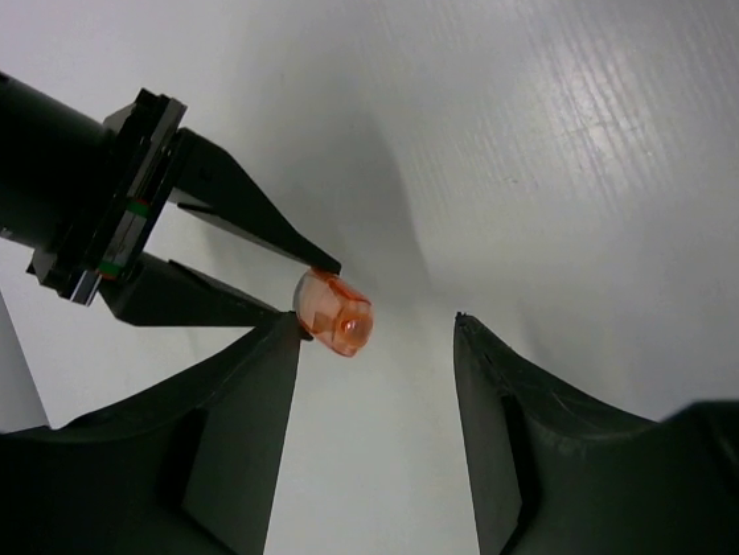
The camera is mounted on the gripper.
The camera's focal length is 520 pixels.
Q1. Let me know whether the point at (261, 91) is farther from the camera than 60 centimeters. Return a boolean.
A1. false

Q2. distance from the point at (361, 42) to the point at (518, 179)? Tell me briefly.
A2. Estimated: 11.3 centimeters.

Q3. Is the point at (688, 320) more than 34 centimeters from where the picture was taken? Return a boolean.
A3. false

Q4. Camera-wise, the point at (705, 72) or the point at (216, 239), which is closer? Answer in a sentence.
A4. The point at (705, 72) is in front.

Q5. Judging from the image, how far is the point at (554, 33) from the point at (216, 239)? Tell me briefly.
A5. About 25.3 centimeters.

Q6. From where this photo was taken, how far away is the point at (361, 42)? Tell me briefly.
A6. 27.1 centimeters.

